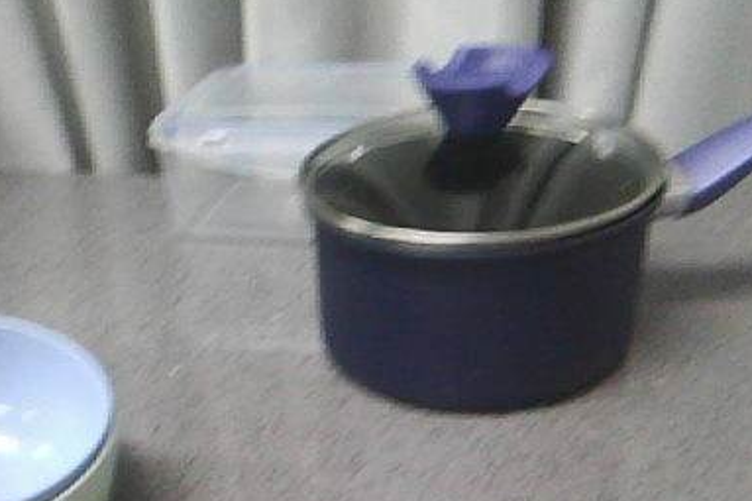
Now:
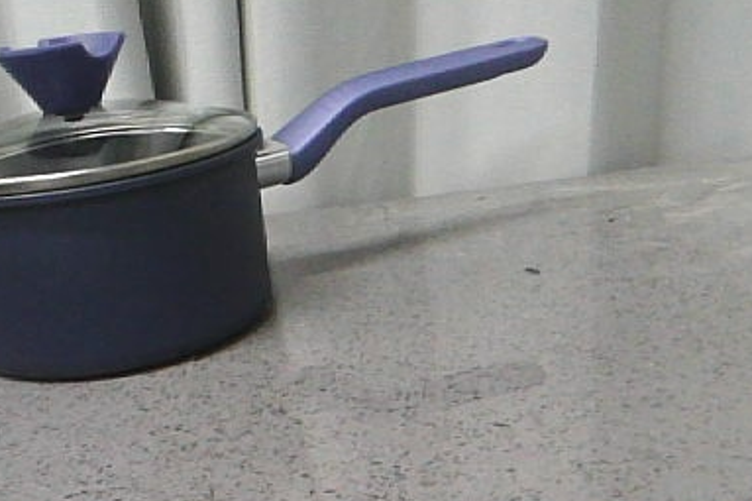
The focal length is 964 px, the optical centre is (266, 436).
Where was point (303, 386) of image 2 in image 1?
[656, 477]
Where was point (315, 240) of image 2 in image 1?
[681, 246]
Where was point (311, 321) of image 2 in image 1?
[667, 378]
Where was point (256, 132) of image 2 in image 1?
[660, 186]
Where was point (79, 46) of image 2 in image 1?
[501, 88]
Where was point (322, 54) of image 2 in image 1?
[737, 28]
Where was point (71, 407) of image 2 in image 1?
[421, 445]
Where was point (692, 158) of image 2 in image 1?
out of view
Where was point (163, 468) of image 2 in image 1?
out of view
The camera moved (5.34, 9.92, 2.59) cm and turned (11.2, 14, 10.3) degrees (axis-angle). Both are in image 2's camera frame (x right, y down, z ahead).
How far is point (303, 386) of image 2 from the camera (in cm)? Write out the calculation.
Same point in image 1: (656, 477)
Lens distortion: small
Corrected for the turn = (656, 477) rotated by (-11.2, -14, -10.3) degrees = (425, 613)
Shift in y = 613 - 386 = 227 px
Pixels from centre = 613 - 436 = 177 px
Depth = (focal length × move down - pixels from centre × move ahead) / shift = (964 × 9.92 - 177 × 2.59) / 227 = (9562.88 - 458.43) / 227 = 9104.45 / 227 = 40.1 cm
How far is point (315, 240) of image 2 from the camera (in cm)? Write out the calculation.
Same point in image 1: (681, 246)
Lens distortion: small
Corrected for the turn = (681, 246) rotated by (-11.2, -14, -10.3) degrees = (398, 398)
Shift in y = 398 - 240 = 158 px
Pixels from centre = 398 - 436 = -38 px
Depth = (focal length × move down - pixels from centre × move ahead) / shift = (964 × 9.92 - (-38) × 2.59) / 158 = (9562.88 - (-98.42)) / 158 = 9661.3 / 158 = 61.1 cm
